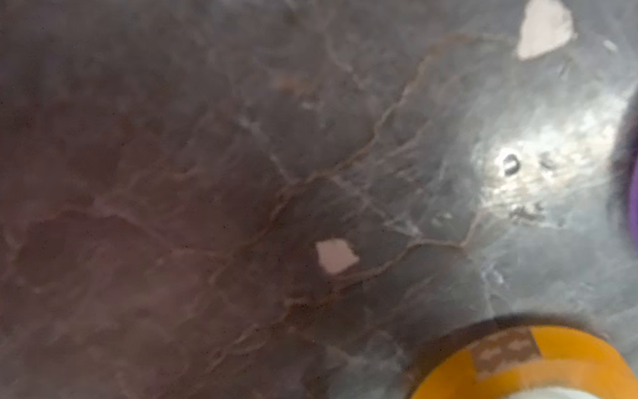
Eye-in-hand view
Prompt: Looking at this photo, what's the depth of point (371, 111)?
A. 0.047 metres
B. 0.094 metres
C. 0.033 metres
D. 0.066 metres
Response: D

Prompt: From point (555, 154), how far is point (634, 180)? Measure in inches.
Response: 0.6 inches

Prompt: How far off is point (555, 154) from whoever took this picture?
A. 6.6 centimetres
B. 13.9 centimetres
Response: A

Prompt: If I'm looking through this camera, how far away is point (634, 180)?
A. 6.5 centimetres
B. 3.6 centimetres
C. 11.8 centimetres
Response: A

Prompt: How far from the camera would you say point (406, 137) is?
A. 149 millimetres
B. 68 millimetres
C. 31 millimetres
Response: B

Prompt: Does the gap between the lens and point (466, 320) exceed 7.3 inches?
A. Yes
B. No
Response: B

